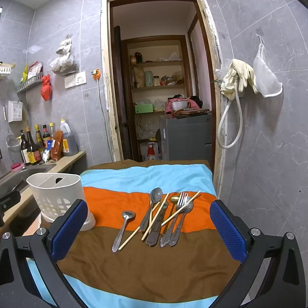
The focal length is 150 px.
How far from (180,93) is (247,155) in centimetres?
160.3

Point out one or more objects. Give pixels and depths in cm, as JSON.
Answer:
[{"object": "loose utensils", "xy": [160, 218], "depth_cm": 32.3}, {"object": "larger steel spoon", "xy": [152, 206], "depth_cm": 37.0}, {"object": "small steel spoon", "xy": [124, 227], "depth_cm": 29.4}, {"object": "gold spoon", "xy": [174, 199], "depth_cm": 39.2}]

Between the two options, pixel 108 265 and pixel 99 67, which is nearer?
pixel 108 265

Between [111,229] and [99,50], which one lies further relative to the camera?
[99,50]

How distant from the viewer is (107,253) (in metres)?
0.230

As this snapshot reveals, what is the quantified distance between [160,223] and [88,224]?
17.2 cm

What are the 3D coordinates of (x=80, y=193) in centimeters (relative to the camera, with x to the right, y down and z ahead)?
(-15.7, 8.4, 27.3)

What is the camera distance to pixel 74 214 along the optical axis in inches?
3.18

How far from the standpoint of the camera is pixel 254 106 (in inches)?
25.10

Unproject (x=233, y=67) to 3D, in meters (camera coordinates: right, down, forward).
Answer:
(0.437, -0.469, 0.605)

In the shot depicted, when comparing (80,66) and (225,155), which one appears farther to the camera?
(225,155)

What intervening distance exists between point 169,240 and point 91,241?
6.68 inches

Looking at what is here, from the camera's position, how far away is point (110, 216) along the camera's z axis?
1.108ft

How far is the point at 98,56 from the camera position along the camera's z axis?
2.417 feet

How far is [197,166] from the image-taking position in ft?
1.698

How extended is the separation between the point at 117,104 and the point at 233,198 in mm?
1095

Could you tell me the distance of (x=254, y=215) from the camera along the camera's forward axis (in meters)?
0.648

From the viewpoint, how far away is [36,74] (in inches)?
25.82
